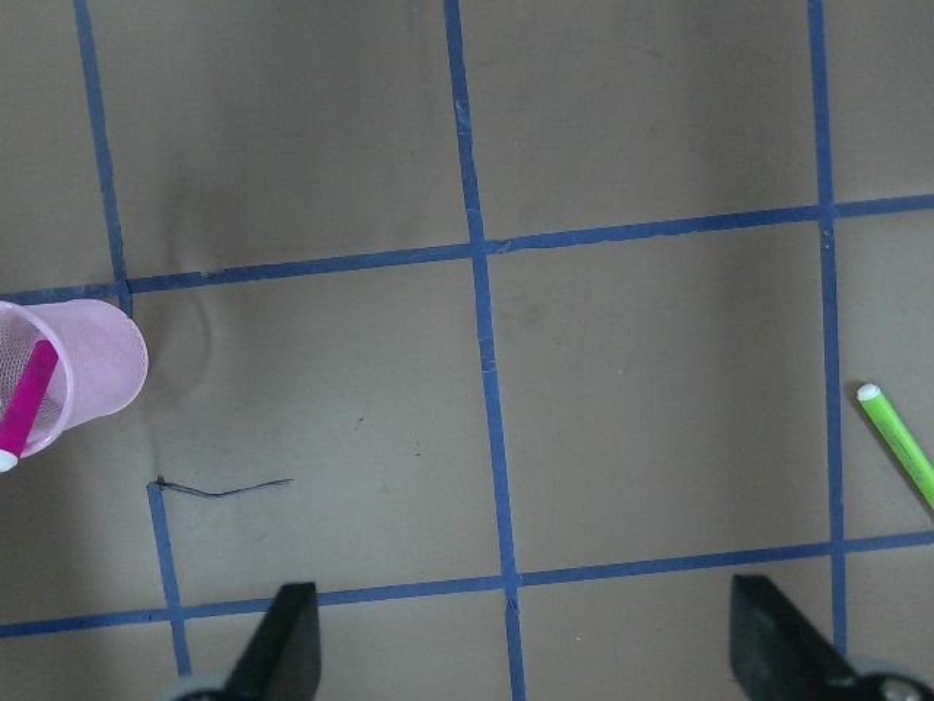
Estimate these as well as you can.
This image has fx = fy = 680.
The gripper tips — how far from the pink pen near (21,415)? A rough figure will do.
0.35 meters

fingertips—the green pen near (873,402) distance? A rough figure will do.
0.40 meters

